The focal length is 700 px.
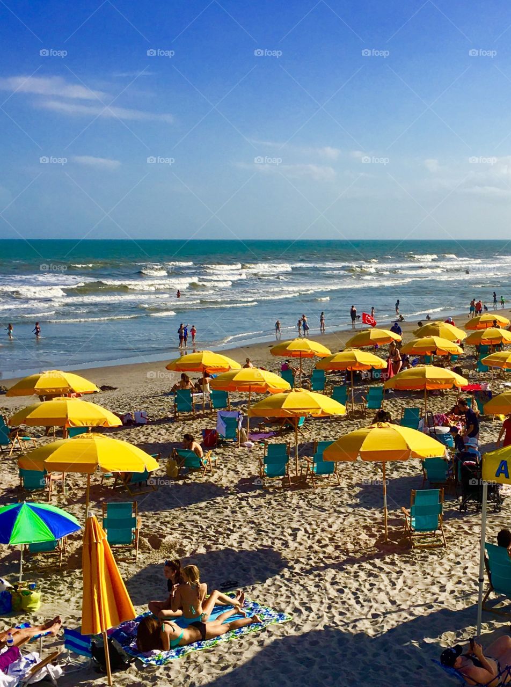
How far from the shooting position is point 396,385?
1220 cm

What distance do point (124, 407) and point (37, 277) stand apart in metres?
48.3

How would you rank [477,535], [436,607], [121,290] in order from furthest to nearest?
1. [121,290]
2. [477,535]
3. [436,607]

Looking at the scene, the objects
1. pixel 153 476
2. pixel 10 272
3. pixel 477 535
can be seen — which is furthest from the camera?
pixel 10 272

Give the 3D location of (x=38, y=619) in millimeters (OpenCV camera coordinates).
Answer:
(-2083, 2651, 6688)

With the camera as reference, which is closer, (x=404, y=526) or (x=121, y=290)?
(x=404, y=526)

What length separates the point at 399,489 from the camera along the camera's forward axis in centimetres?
1026

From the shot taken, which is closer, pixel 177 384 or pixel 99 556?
pixel 99 556

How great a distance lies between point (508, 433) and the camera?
10.4m

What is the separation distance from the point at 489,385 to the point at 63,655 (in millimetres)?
12881

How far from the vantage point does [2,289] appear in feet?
172

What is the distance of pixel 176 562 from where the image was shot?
21.8 ft

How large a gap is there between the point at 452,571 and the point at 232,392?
1118cm

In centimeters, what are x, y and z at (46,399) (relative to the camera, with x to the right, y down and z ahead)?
(-512, 136, 1706)

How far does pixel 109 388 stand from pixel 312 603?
14.1 metres

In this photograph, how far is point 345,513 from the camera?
372 inches

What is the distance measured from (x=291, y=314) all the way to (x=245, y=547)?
32.8 metres

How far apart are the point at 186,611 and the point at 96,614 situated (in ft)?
3.91

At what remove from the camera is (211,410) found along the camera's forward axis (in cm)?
1611

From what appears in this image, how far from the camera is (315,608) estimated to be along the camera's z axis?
6.78 meters

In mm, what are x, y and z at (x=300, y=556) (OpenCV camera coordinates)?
(529, 2480, 8102)

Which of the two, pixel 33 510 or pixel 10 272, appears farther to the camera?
pixel 10 272

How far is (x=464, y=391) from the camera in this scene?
16609mm
